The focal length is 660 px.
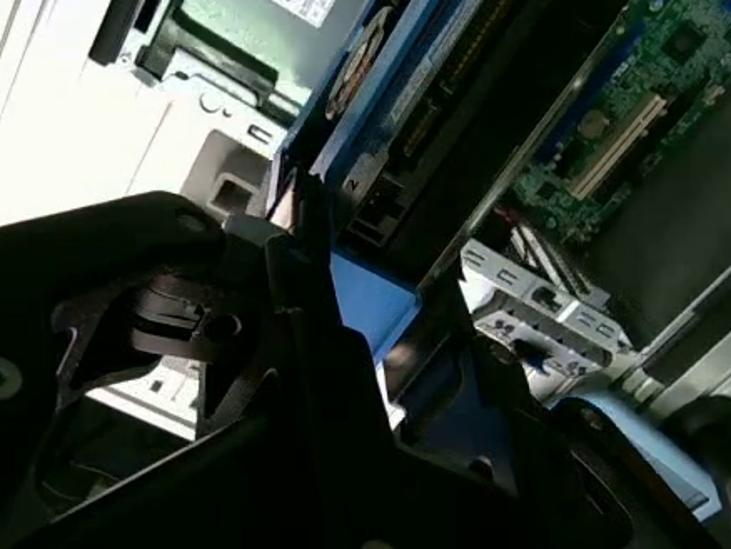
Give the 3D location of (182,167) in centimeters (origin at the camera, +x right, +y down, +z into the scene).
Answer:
(-13.8, -8.1, 49.2)

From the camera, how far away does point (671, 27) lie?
0.447 meters

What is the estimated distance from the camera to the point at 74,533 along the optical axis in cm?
5.9

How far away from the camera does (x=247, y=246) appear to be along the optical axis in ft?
0.381

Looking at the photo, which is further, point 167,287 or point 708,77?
point 708,77

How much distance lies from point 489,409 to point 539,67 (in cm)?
6.6

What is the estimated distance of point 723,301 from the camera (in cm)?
37.0

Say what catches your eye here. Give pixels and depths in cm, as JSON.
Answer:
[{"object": "disk", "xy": [449, 54], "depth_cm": 12.9}]

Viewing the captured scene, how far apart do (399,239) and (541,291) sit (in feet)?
0.767

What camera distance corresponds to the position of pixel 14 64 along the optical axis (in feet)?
1.467

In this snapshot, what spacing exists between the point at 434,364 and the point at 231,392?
1.81 inches

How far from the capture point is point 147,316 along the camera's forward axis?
10.3 centimetres

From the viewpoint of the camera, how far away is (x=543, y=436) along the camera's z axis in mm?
101

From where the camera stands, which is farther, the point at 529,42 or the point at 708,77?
the point at 708,77

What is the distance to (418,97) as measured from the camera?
0.437ft

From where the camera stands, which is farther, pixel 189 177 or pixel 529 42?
pixel 189 177

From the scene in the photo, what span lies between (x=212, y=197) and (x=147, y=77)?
0.168 metres

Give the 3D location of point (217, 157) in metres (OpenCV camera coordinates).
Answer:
(-0.109, -0.086, 0.483)
